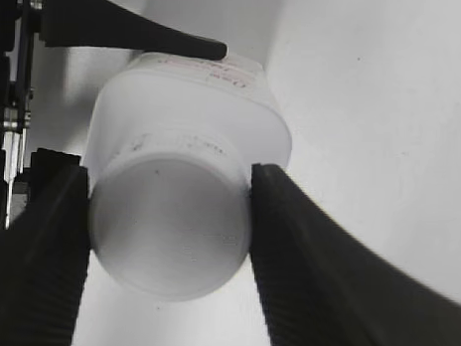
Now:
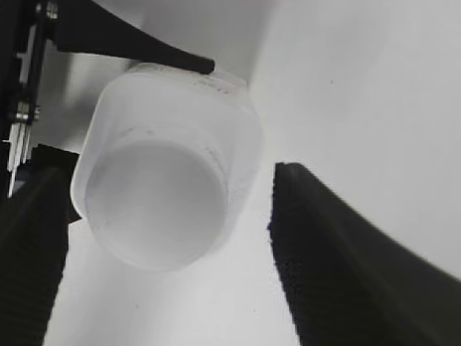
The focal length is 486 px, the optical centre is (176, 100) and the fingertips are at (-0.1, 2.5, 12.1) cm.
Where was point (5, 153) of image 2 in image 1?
[1, 162]
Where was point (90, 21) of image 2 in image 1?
[80, 12]
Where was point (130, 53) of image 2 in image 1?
[130, 43]
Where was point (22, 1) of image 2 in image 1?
out of view
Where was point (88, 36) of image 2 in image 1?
[80, 28]
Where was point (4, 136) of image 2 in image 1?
out of view
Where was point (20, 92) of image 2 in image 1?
[8, 96]
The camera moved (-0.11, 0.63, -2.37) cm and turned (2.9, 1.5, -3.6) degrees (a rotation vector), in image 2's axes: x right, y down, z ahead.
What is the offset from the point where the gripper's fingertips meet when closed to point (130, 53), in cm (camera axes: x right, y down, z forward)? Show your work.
In image 1: (130, 43)
Lens distortion: small
Without the rotation = (130, 43) rotated by (-2.9, -1.5, 3.6) degrees = (120, 65)
Disparity in y = 65 - 53 = 12 px
Pixels from centre = 65 - 100 = -35 px
Depth = (focal length * move down - pixels from centre * move ahead) / disparity = (486 * 0.63 - (-35) * (-2.37)) / 12 = (306.18 - 82.95) / 12 = 223.23 / 12 = 18.6 cm
Right of the camera = (x - centre x) * depth / focal length = (130 - 176) * 18.6 / 486 = -1.8 cm
Down from the camera = (y - centre y) * depth / focal length = (53 - 100) * 18.6 / 486 = -1.8 cm
From the fingertips = (right, down, depth) - fingertips = (-1.8, -1.8, 18.6) - (-0.1, 2.5, 12.1) = (-1.7, -4.3, 6.5) cm
Is that point where the fingertips would close? no
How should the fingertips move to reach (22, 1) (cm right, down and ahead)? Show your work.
In image 1: out of view, so can't triangulate
Depth by eye ≈ 17.4 cm
Right of the camera = (x - centre x) * depth / focal length = (22 - 176) * 17.4 / 486 = -5.5 cm
Down from the camera = (y - centre y) * depth / focal length = (1 - 100) * 17.4 / 486 = -3.5 cm
From the fingertips = (right, down, depth) - fingertips = (-5.5, -3.5, 17.4) - (-0.1, 2.5, 12.1) = (-5.4, -6.0, 5.3) cm
Is that point where the fingertips would close? no
